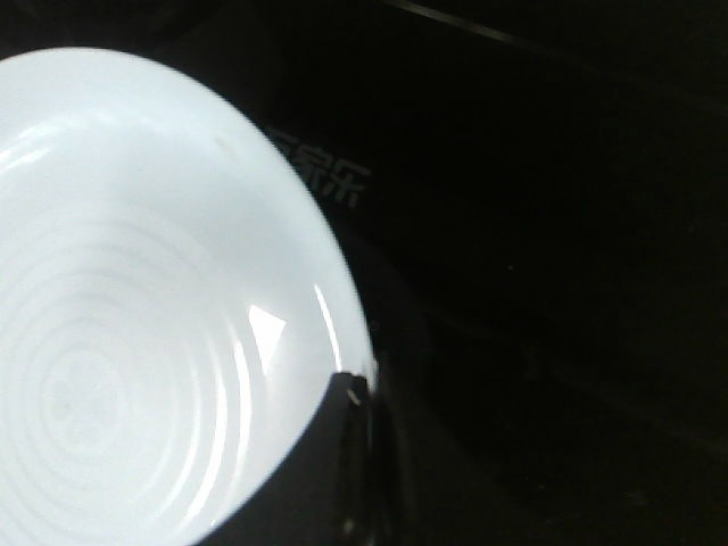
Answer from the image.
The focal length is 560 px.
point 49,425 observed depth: 5.6 inches
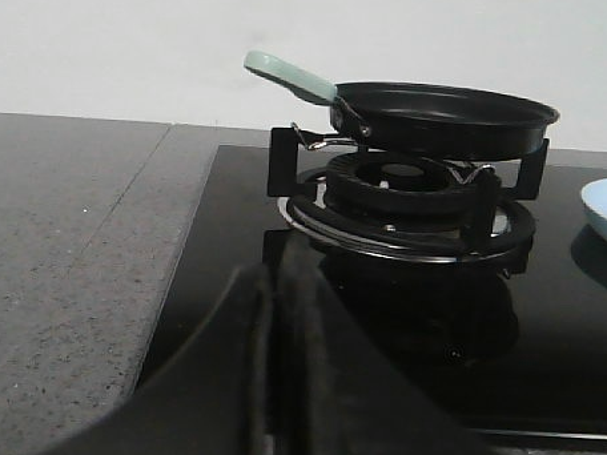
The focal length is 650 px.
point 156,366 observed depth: 11.5 inches
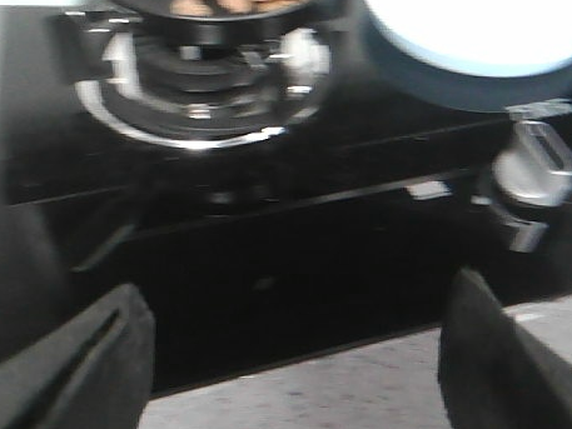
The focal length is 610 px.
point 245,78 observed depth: 15.7 inches
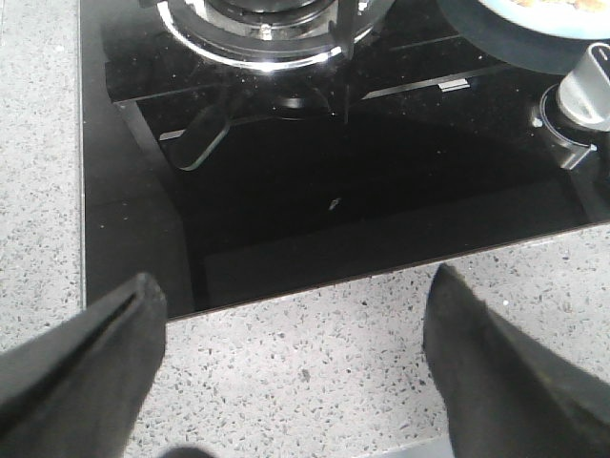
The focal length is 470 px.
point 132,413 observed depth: 3.8 inches
